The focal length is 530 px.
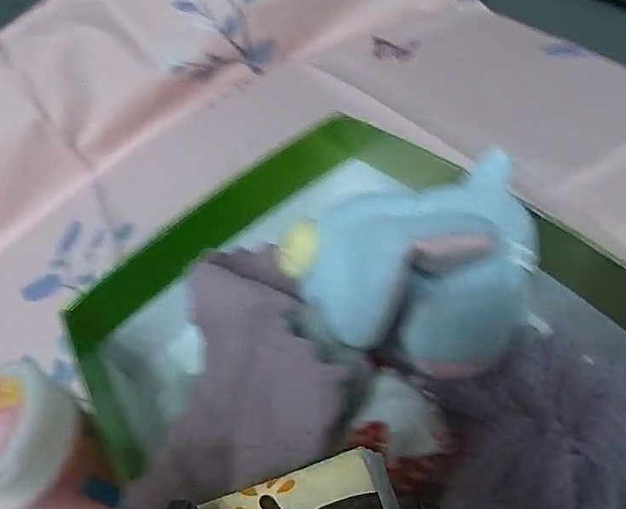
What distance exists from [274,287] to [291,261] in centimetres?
1.4

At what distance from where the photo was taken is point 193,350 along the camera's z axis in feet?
1.019

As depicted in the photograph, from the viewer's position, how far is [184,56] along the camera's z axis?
1.793 ft

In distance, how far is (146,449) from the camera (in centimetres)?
23.3

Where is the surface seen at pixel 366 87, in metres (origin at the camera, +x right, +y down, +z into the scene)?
(0.049, -0.157, 0.476)

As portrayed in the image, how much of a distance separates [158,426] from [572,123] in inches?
14.42

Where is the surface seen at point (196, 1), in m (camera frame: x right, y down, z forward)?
(-0.122, -0.286, 0.528)

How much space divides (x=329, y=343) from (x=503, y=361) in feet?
0.200

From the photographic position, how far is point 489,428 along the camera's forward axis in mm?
159

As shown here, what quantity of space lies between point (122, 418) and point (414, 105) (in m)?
0.337

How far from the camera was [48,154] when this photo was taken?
1.805 ft

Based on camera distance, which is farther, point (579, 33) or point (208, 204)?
point (579, 33)

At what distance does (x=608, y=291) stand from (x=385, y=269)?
0.106 metres

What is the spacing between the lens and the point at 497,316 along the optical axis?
164 millimetres

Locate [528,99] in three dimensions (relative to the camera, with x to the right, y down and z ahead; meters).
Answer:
(0.178, -0.138, 0.408)

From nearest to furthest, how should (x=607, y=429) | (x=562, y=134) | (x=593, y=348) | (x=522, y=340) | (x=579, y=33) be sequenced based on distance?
(x=607, y=429) → (x=522, y=340) → (x=593, y=348) → (x=562, y=134) → (x=579, y=33)

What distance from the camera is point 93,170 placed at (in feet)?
1.876

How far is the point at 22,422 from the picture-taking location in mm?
178

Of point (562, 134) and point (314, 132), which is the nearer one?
point (314, 132)

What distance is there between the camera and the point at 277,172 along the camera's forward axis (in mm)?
309

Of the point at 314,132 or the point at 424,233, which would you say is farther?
the point at 314,132

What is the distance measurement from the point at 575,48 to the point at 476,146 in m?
0.215

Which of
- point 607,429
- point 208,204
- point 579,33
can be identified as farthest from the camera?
point 579,33
